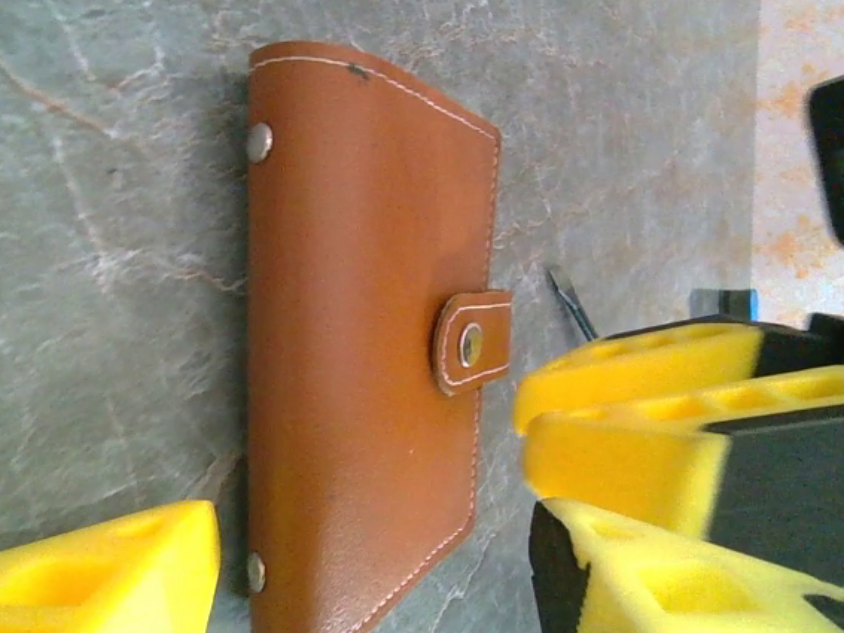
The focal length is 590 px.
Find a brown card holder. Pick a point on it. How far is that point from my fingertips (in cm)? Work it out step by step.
Where the fingertips would meet: pixel (367, 532), depth ≈ 9.4 cm
Brown card holder: pixel (378, 332), depth ≈ 10.7 cm
Ahead = object depth − fingertip depth = 10.7 − 9.4 = 1.3 cm
Right of the fingertips ≈ 0.2 cm
Down from the fingertips ≈ -3.2 cm
Total distance = √(ahead² + right² + down²) = √(1.3² + 0.2² + (-3.2)²) = 3.5 cm
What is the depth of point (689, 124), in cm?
35.1
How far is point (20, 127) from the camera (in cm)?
7.9
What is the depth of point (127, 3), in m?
0.089
